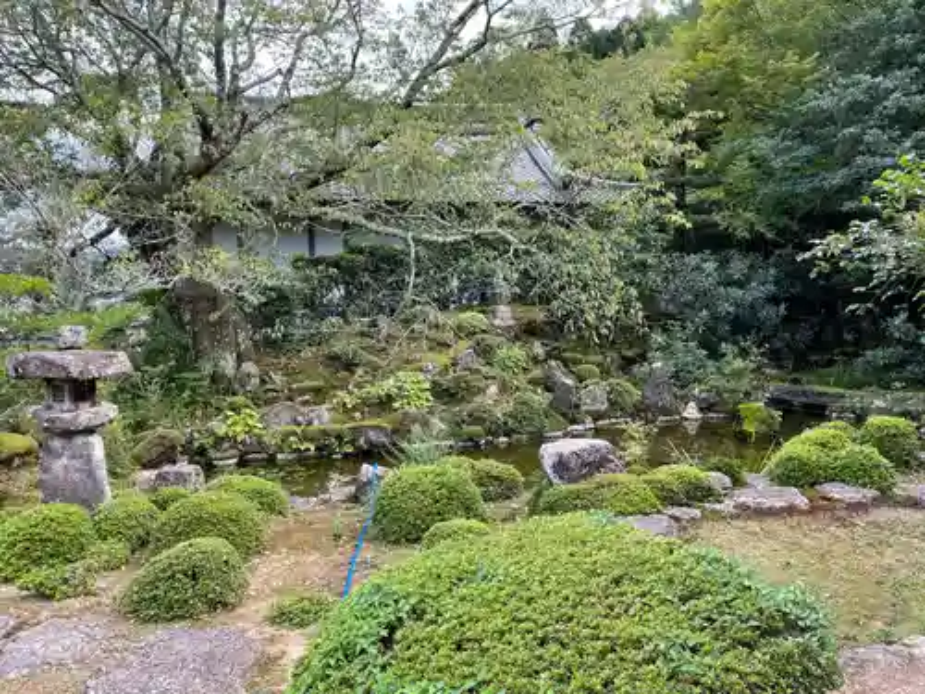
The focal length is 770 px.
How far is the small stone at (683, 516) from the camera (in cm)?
579.7
